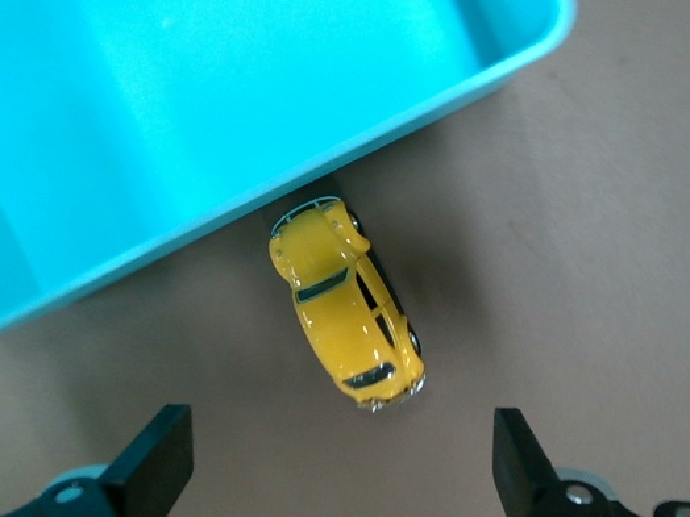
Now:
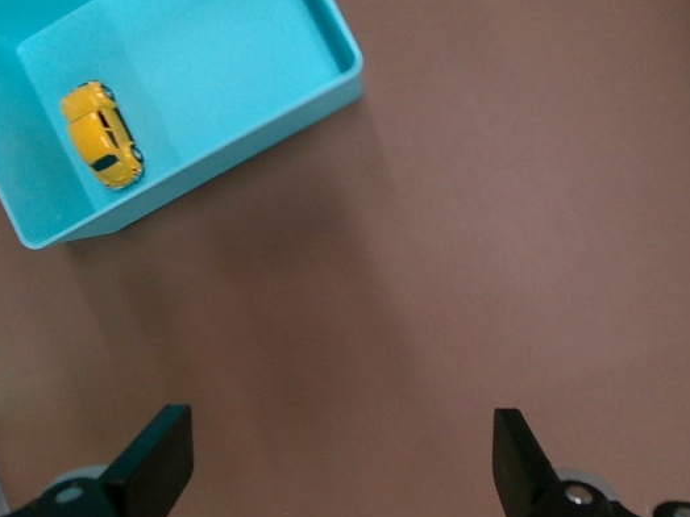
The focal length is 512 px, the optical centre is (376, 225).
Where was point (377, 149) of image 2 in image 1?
[532, 191]
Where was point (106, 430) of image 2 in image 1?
out of view
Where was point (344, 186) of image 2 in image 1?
[461, 257]
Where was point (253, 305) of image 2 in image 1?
[285, 449]
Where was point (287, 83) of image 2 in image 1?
[362, 52]
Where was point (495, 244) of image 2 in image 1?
out of view
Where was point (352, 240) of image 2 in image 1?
[469, 358]
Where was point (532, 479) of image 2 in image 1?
on the gripper
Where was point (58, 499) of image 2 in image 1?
on the gripper
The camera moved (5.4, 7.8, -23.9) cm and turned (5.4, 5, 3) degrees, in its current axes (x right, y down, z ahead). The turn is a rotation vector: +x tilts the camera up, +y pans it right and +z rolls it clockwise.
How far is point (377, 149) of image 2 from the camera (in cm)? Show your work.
Match in image 1: (532, 191)
Lens distortion: small
With the camera's turn undone = (532, 191) rotated by (-5.4, -5, -3) degrees = (483, 233)
Shift in x = 483 - 377 = 106 px
Pixels from centre = 483 - 376 = 107 px
Depth = (focal length * move right - pixels from centre * move ahead) / shift = (512 * 5.4 - 107 * (-23.9)) / 106 = (2764.8 - (-2557.3)) / 106 = 5322.1 / 106 = 50.2 cm
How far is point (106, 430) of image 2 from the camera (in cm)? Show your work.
Match in image 1: out of view, so can't triangulate
Depth ≈ 52.8 cm
